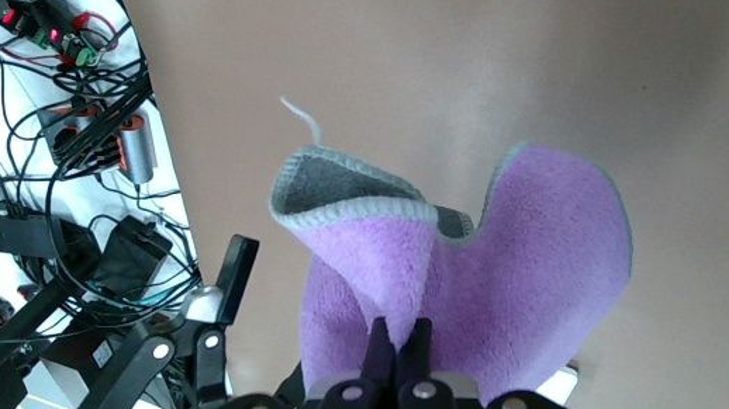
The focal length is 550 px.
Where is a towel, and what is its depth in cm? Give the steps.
Location: (512, 291)
Endpoints: (308, 275), (629, 271)
Size in the image = √((629 − 308)² + (275 − 271)²) = 321 px
Actual size ≈ 10.8 cm
Depth = focal length × actual size / size in the image = 550 × 10.8 / 321 = 18.5 cm
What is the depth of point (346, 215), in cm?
15.7
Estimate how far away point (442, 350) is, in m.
0.161
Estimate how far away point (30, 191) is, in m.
0.830
